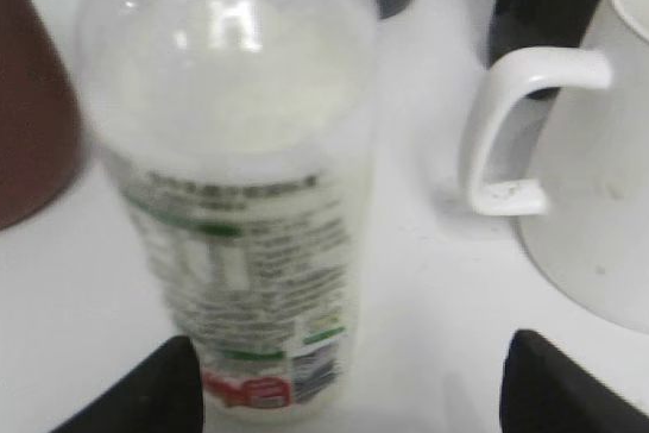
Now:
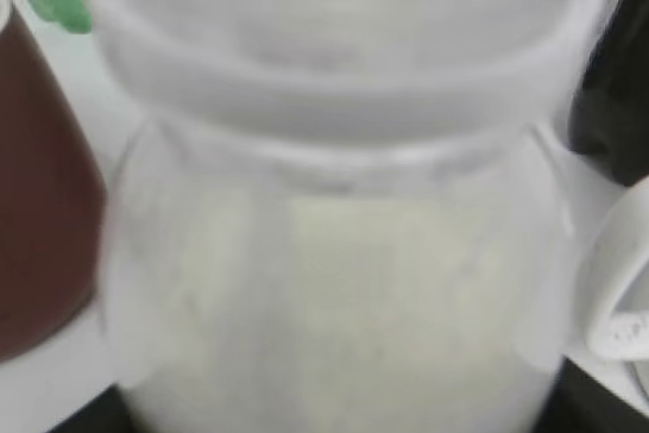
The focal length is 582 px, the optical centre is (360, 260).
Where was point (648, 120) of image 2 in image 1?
[545, 37]
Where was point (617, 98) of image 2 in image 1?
[521, 19]
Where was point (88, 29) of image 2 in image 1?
out of view
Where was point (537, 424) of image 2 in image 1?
on the gripper
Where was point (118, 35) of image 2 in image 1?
out of view
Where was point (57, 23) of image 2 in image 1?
out of view
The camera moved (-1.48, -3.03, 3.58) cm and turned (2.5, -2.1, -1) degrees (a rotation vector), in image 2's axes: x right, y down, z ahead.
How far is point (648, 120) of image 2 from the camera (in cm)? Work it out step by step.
Match in image 1: (545, 37)
Lens distortion: small
With the camera's turn undone = (545, 37) rotated by (-2.5, 2.1, 1) degrees = (569, 67)
Parallax in x = 569 − 648 = -79 px
Pixels from centre = 569 − 360 = 209 px
Depth = (focal length × move right − pixels from centre × move ahead) ÷ parallax = (582 × (-1.48) − 209 × 3.58) ÷ (-79) = (-861.36 − 748.22) ÷ (-79) = -1609.58 ÷ (-79) = 20.4 cm
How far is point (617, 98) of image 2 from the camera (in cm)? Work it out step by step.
Match in image 1: (521, 19)
Lens distortion: small
With the camera's turn undone = (521, 19) rotated by (-2.5, 2.1, 1) degrees = (545, 49)
Parallax in x = 545 − 617 = -72 px
Pixels from centre = 545 − 360 = 185 px
Depth = (focal length × move right − pixels from centre × move ahead) ÷ parallax = (582 × (-1.48) − 185 × 3.58) ÷ (-72) = (-861.36 − 662.3) ÷ (-72) = -1523.66 ÷ (-72) = 21.2 cm
